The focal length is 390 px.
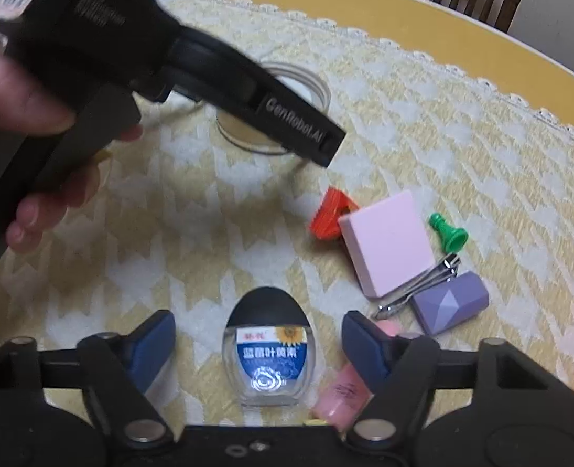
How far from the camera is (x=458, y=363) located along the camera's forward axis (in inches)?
3.52

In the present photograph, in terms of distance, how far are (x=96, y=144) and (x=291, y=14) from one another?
320 mm

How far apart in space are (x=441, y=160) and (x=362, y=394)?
17.1 centimetres

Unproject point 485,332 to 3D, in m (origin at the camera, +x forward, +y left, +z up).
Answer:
(0.182, -0.105, -0.052)

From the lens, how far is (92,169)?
5.55 inches

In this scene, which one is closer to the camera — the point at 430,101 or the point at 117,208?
the point at 117,208

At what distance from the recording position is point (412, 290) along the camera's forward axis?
18.1 cm

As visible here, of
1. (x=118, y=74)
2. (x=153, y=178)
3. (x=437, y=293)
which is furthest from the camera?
(x=153, y=178)

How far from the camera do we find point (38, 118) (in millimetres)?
84

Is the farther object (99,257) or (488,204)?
(488,204)

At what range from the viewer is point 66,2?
0.07m

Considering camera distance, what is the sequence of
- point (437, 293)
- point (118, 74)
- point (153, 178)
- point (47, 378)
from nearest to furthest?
point (47, 378) → point (118, 74) → point (437, 293) → point (153, 178)

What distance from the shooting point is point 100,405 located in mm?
61

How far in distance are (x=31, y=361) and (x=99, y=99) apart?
87 mm

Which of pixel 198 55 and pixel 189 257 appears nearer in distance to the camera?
pixel 198 55

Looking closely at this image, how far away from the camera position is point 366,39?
34.8 cm

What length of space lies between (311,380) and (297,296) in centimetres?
4.2

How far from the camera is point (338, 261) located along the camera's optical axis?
0.658 ft

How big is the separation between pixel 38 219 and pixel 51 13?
0.07 metres

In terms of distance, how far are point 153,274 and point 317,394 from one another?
0.10 m

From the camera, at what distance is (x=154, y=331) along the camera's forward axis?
0.12 meters

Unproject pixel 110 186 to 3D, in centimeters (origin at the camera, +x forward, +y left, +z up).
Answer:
(21.8, 10.7, 2.9)

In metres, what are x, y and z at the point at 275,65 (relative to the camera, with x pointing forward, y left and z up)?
(0.267, 0.007, 0.123)
